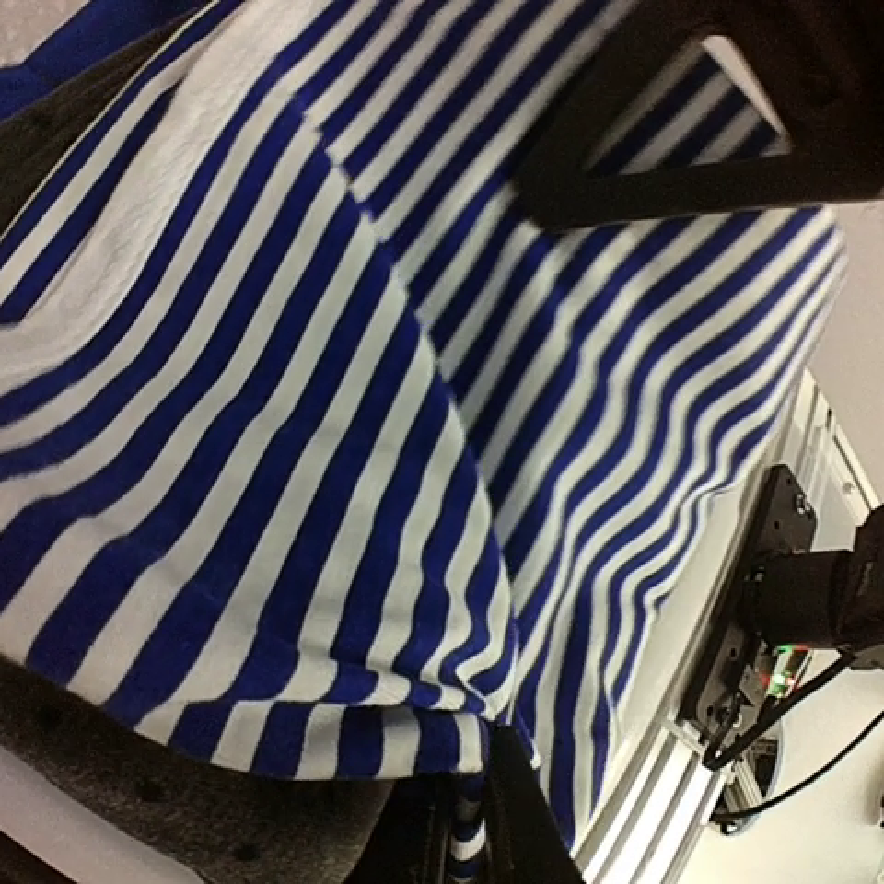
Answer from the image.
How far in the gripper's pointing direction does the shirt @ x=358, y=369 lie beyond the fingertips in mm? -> 71
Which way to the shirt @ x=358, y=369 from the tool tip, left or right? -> left
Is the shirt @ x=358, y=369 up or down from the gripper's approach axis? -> up
